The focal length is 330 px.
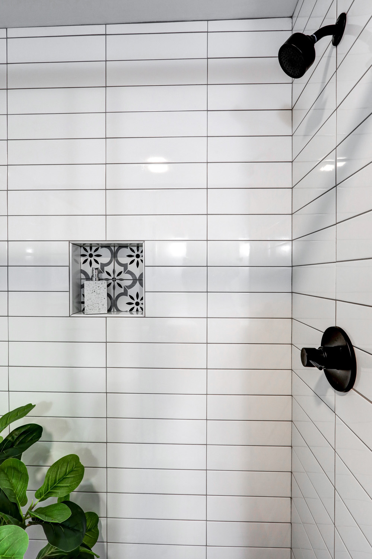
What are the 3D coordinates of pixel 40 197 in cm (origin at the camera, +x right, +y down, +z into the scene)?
(-63, -36, 143)

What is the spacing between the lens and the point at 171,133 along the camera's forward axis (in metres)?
1.39

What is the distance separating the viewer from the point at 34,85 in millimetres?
1418

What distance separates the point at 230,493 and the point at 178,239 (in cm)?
110

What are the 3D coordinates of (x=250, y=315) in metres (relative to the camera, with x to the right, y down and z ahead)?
(0.27, 0.15, 1.39)

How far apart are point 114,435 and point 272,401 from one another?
69 cm

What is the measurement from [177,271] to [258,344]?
1.51 ft

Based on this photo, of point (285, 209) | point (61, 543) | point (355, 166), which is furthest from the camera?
point (285, 209)

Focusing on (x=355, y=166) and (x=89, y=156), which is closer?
(x=355, y=166)

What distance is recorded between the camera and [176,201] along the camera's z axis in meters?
1.40

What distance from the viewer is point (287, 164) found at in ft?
4.50

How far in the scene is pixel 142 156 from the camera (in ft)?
4.59

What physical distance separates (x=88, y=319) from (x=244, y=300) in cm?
68

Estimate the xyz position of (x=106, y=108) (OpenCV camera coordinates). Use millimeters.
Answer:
(-340, -728, 1403)

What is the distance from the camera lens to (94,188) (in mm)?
1416

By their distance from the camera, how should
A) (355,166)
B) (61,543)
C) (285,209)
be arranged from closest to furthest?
(355,166), (61,543), (285,209)

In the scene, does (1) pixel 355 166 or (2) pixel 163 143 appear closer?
(1) pixel 355 166

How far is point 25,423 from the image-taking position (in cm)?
145

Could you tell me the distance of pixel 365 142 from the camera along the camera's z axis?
2.41 feet

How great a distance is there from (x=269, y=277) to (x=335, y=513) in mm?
810

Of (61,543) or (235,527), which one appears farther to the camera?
(235,527)

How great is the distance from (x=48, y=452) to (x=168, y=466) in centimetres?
53

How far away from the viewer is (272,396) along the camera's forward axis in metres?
1.39
